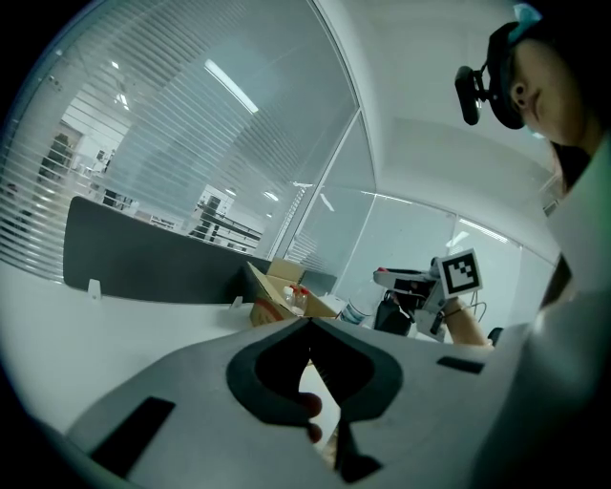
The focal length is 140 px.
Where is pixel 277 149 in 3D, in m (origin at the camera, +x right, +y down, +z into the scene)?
(-0.134, -0.430, 0.563)

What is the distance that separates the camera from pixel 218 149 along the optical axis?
0.392m

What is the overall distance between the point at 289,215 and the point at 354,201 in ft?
2.964

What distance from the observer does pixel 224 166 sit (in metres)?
0.437

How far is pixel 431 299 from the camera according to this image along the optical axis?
0.185 metres

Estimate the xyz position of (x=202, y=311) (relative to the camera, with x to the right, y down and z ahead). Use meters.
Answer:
(-0.390, 0.246, 0.441)

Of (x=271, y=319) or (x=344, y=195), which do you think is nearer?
(x=271, y=319)

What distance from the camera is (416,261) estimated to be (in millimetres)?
1518

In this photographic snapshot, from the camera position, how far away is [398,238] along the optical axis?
1.688 m

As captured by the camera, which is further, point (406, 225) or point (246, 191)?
point (406, 225)

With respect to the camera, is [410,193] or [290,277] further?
[410,193]

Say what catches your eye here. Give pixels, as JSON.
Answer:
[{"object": "box", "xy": [274, 292]}]

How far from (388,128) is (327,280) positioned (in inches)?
75.69

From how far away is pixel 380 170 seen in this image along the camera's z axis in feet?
5.705

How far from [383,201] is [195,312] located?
7.525ft

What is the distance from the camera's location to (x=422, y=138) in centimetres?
120.2

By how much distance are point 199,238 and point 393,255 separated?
192.4cm

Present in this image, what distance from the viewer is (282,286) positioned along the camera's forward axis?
650mm
